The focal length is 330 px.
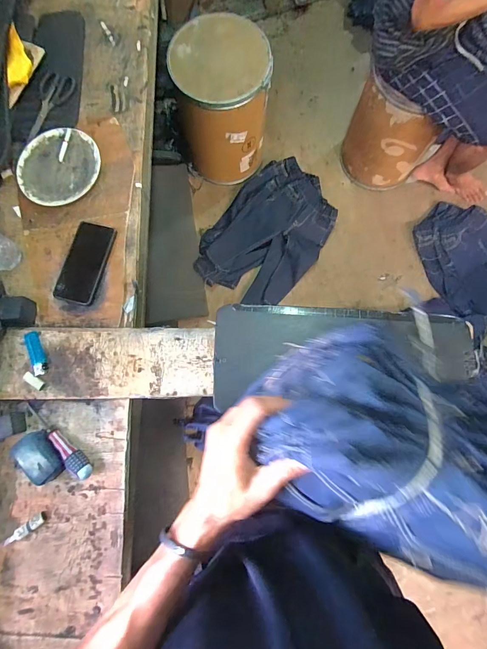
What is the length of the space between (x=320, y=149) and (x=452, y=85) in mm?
649

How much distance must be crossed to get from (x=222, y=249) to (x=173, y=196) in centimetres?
30.6

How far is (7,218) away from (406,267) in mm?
1494

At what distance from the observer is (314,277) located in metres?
1.50

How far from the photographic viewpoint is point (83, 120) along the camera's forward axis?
0.72 m

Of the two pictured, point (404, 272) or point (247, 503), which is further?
point (404, 272)

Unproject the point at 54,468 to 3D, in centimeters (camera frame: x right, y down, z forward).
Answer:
(-31.8, 24.3, 55.9)

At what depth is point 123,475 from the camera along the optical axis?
58.3 centimetres

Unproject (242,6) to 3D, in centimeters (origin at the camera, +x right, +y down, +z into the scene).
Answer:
(-0.6, -172.8, 180.2)

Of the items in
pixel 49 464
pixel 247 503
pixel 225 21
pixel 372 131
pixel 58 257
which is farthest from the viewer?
pixel 372 131

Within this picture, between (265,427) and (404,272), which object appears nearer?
(265,427)

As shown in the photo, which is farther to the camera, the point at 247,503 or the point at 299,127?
the point at 299,127

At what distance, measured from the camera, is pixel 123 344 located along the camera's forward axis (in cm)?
60.7

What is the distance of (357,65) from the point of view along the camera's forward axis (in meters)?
1.70

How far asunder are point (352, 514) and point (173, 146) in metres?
1.68

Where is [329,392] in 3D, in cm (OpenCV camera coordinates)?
(8.7, 6.8, 33.2)

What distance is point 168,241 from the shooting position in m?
1.36

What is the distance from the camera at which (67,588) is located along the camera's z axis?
1.837ft

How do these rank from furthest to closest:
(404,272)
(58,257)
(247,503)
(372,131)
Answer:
(404,272), (372,131), (58,257), (247,503)

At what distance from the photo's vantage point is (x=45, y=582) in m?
0.56

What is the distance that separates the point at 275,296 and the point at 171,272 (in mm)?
468

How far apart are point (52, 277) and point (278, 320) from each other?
0.45 metres

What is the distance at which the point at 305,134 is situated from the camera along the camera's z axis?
1625 millimetres
